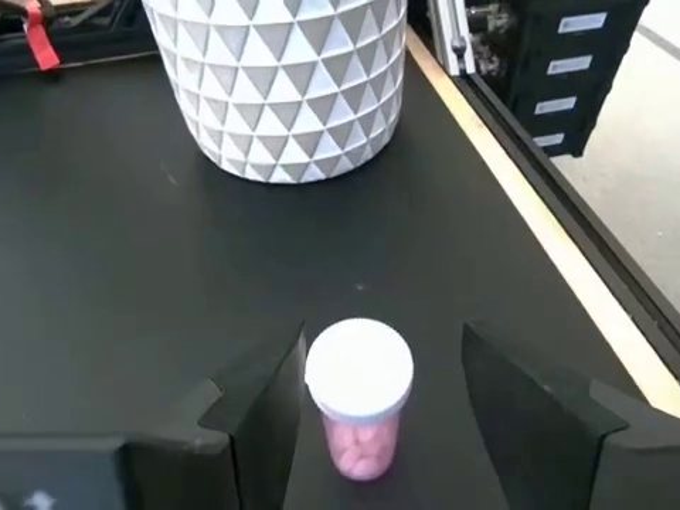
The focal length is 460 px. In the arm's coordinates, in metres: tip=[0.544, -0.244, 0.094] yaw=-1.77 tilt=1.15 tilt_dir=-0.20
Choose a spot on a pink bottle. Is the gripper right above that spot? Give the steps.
Pink bottle: pixel (359, 411)
Spot straight below the gripper: (384, 357)
Gap right in the image ≈ -0.007 m
Gap up in the image ≈ -0.013 m
Image right, in the arm's axes = (cos(yaw), sin(yaw)) = (cos(-1.77), sin(-1.77)) = (-0.198, -0.980)
Image up, in the arm's axes = (-sin(yaw), cos(yaw)) = (0.980, -0.198)
Move = gap right · image right + gap up · image up = -0.007 · (-0.198, -0.980) + (-0.013) · (0.980, -0.198) = (-0.011, 0.009) m
Target = tip + move = (0.544, -0.244) + (-0.011, 0.009) = (0.533, -0.235) m
Distance to move = √((-0.011)² + 0.009²) = 0.014 m
Lined up (within 0.02 m)? 0.014 < 0.02, so yes
